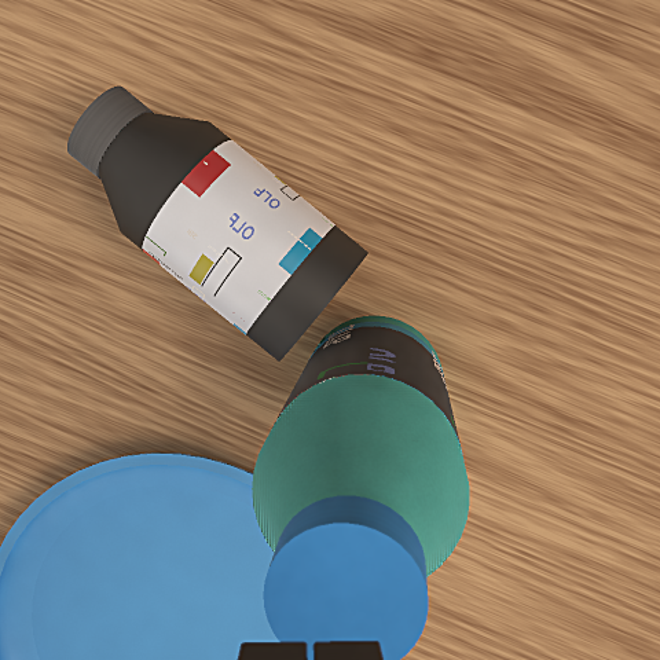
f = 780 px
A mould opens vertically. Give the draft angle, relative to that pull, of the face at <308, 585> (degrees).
around 90 deg
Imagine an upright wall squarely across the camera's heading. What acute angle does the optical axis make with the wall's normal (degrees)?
around 79 deg
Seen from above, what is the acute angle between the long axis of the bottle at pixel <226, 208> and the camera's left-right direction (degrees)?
around 39 deg
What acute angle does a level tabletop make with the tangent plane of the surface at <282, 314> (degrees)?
around 14 deg
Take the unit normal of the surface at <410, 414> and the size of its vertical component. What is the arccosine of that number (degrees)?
around 68 deg
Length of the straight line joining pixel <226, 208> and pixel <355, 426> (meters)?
around 0.10 metres
